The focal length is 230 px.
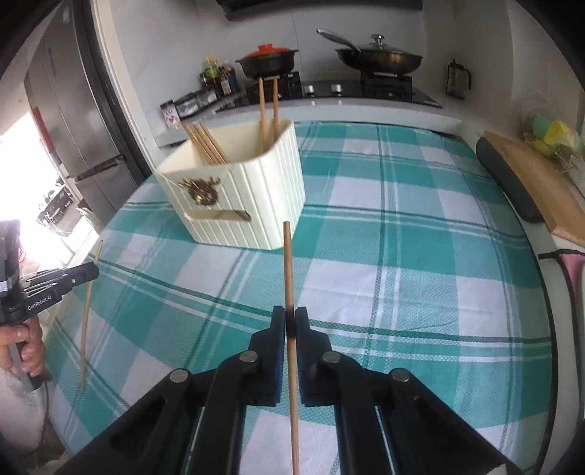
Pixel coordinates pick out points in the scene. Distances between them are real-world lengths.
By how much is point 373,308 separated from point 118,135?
38.45 inches

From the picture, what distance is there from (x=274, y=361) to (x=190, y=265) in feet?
0.836

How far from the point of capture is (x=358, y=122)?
1.661 ft

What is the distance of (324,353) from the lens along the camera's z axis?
0.076 metres

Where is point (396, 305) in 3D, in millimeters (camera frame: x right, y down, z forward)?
(111, 54, 207)

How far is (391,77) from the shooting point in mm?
529

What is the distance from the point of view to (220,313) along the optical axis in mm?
238

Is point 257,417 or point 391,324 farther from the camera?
point 391,324

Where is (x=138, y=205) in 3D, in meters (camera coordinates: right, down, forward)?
(-0.361, -0.115, 0.448)

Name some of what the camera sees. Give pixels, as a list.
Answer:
- dark frying pan [380, 59]

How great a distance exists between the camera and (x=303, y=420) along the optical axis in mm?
155

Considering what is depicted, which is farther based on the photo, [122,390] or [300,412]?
[122,390]

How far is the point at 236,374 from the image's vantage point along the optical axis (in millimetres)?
64

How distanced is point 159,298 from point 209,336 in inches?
4.05

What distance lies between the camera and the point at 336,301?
0.224 meters

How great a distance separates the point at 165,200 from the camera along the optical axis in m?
0.427

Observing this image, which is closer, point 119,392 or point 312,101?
point 119,392

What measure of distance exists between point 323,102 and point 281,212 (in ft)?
1.543
